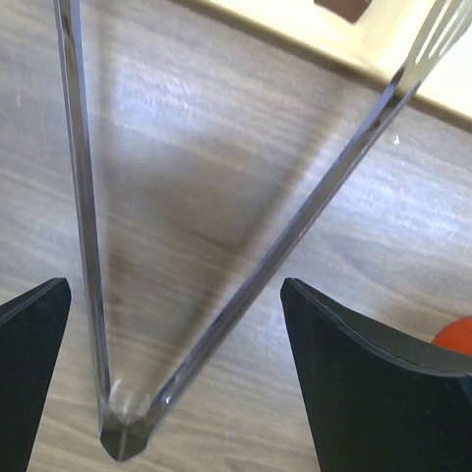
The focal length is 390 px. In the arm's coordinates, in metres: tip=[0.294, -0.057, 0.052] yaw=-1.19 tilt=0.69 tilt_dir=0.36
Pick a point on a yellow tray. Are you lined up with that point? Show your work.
Yellow tray: at (464, 84)
Where the gripper would land, going straight down: (175, 263)
Error right in the image ≈ 0.129 m
Error up in the image ≈ 0.083 m
Image right, in the arm's axes = (cos(yaw), sin(yaw)) = (cos(-1.19), sin(-1.19)) = (0.372, -0.928)
Image up, in the arm's axes = (-sin(yaw), cos(yaw)) = (0.928, 0.372)
Move = error right × image right + error up × image up = 0.129 × (0.372, -0.928) + 0.083 × (0.928, 0.372) = (0.125, -0.089) m
Goal = tip + move = (0.294, -0.057) + (0.125, -0.089) = (0.419, -0.146) m
Distance to move = √(0.125² + (-0.089)²) = 0.153 m
Lined up (within 0.02 m)? 0.153 ≥ 0.02, so no
